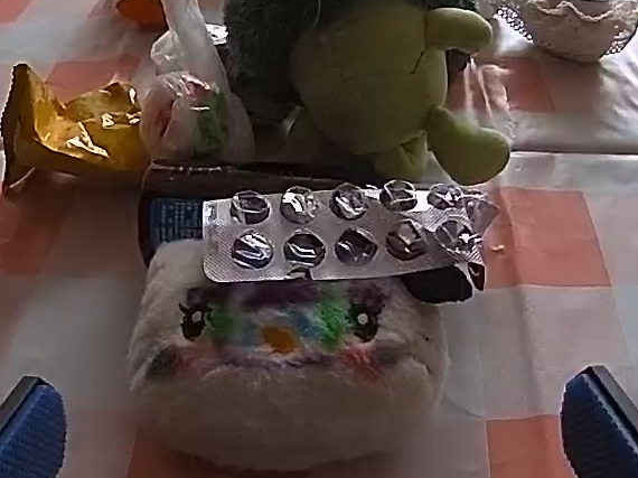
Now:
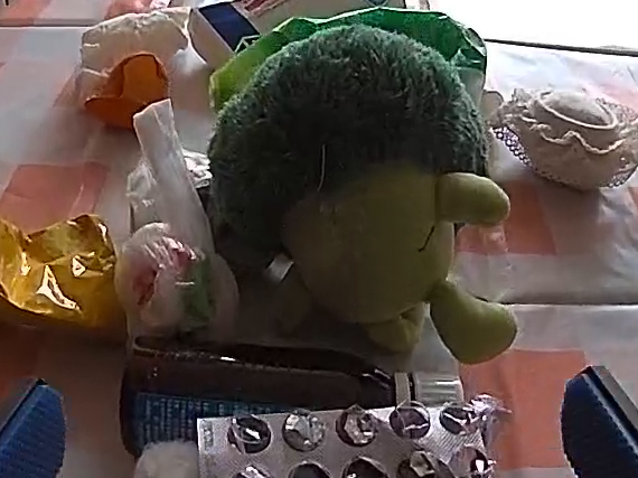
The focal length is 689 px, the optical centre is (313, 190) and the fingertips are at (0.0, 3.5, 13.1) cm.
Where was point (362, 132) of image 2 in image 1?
out of view
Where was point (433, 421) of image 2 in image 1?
[421, 199]
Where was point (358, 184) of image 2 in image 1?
[352, 15]
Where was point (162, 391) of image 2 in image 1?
[176, 196]
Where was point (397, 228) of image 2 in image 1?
[390, 54]
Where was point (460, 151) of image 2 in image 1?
out of view
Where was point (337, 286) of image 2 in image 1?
[340, 115]
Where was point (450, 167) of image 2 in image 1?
[437, 3]
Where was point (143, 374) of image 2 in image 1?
[159, 187]
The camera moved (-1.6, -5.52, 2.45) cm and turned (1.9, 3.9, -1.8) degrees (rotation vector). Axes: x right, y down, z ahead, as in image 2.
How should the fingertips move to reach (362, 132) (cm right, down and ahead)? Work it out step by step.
In image 1: out of view, so can't triangulate
Estimated depth ≈ 23.0 cm
Right of the camera = (x - centre x) * depth / focal length = (362 - 313) * 23.0 / 689 = 1.6 cm
Down from the camera = (y - centre y) * depth / focal length = (132 - 190) * 23.0 / 689 = -1.9 cm
From the fingertips = (right, down, depth) - fingertips = (1.6, -1.9, 23.0) - (0.0, 3.5, 13.1) = (1.6, -5.4, 9.9) cm
Between the fingers? no
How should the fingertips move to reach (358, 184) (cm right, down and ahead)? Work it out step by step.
In image 1: (352, 15)
Lens distortion: small
With the camera's turn undone = (352, 15) rotated by (-1.9, -3.9, 1.8) degrees = (310, 40)
Shift in y = 40 - 184 = -144 px
Pixels from centre = 40 - 190 = -150 px
Depth = (focal length * move down - pixels from centre * move ahead) / shift = (689 * (-5.52) - (-150) * 2.45) / (-144) = (-3803.28 - (-367.5)) / (-144) = -3435.78 / (-144) = 23.9 cm
Right of the camera = (x - centre x) * depth / focal length = (358 - 313) * 23.9 / 689 = 1.6 cm
Down from the camera = (y - centre y) * depth / focal length = (184 - 190) * 23.9 / 689 = -0.2 cm
From the fingertips = (right, down, depth) - fingertips = (1.6, -0.2, 23.9) - (0.0, 3.5, 13.1) = (1.6, -3.7, 10.8) cm
Between the fingers? no
